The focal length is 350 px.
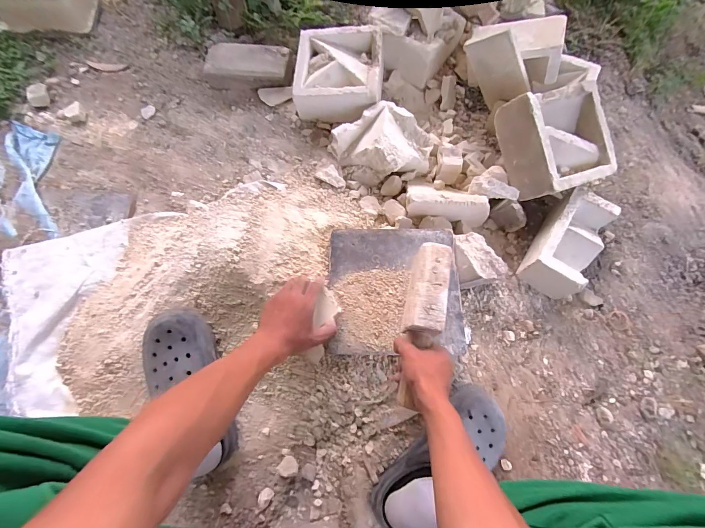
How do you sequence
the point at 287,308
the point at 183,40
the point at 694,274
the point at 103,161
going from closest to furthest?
the point at 287,308
the point at 694,274
the point at 103,161
the point at 183,40

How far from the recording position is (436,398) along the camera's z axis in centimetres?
44.2

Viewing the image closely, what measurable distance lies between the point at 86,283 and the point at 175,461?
1.964 ft

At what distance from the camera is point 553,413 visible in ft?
2.102

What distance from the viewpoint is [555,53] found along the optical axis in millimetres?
740

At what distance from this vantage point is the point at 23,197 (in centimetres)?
77.2

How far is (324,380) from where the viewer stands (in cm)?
62.0

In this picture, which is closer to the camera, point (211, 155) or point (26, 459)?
point (26, 459)

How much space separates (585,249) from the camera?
679 mm

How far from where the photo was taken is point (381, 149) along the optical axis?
0.740 meters

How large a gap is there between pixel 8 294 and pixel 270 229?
52.8 centimetres

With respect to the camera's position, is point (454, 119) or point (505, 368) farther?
point (454, 119)

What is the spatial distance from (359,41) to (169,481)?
90.3cm

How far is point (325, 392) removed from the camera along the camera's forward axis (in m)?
0.618

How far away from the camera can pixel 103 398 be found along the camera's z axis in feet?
2.026

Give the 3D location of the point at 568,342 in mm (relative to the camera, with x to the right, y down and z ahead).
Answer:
(427, 155, 688)

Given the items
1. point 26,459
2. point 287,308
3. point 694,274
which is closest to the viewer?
point 26,459

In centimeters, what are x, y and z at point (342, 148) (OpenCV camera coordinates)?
(-2.3, -26.3, 79.0)

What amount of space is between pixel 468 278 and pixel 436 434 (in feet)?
1.080

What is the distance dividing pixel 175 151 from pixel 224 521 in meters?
0.785

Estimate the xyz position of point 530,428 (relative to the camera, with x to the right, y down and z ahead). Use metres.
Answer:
(0.323, 0.298, 0.630)

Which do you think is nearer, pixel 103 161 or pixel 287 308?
pixel 287 308

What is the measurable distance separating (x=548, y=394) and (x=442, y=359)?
0.299 metres
